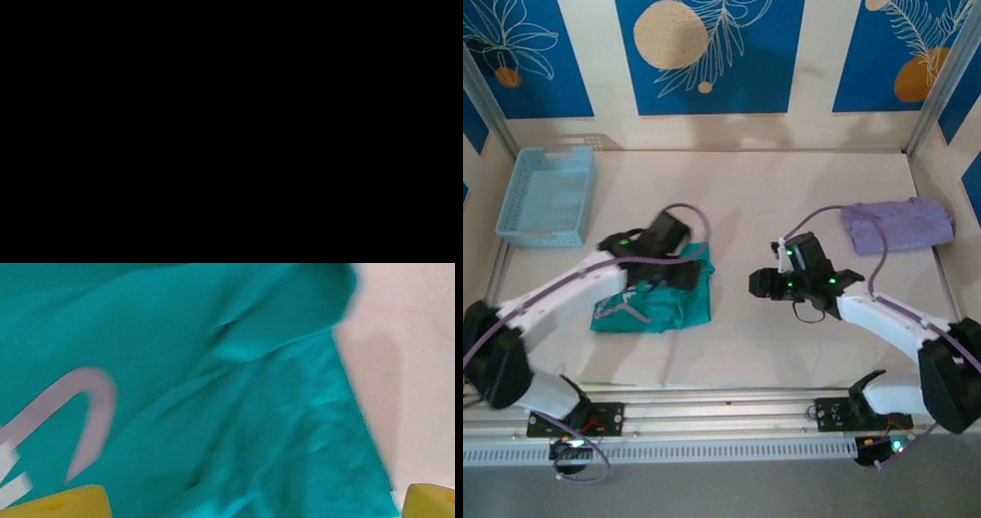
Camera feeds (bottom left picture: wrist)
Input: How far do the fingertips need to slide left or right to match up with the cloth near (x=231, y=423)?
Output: 0.5 inches left.
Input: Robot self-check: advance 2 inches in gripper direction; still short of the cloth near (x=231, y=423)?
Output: yes
